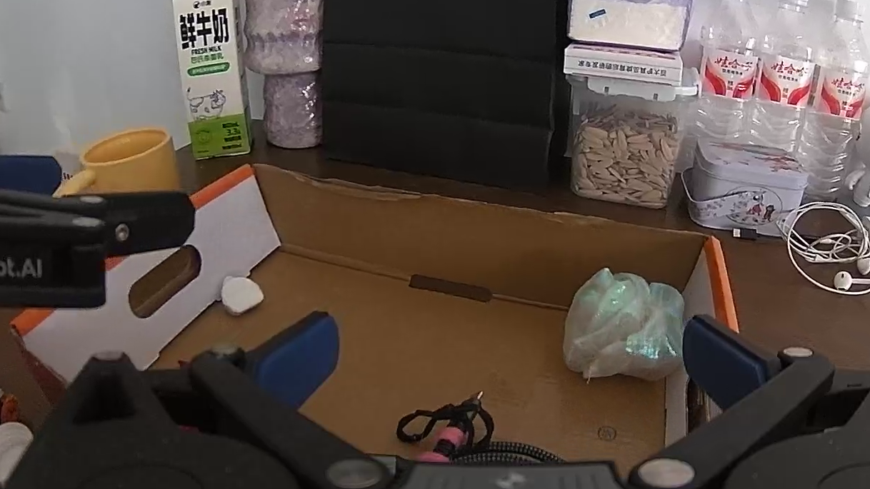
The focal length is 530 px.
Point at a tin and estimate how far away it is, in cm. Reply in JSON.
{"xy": [747, 186], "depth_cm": 44.0}
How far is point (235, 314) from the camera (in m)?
0.31
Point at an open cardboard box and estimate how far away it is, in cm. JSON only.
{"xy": [483, 218], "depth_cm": 33.0}
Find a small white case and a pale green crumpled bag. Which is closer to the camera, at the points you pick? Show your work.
Small white case: pixel (240, 292), depth ≈ 31.4 cm
Pale green crumpled bag: pixel (622, 324), depth ≈ 25.9 cm
Depths: 25.9 < 31.4
Answer: pale green crumpled bag
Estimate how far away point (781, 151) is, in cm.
47.7
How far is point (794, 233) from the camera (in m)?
0.44
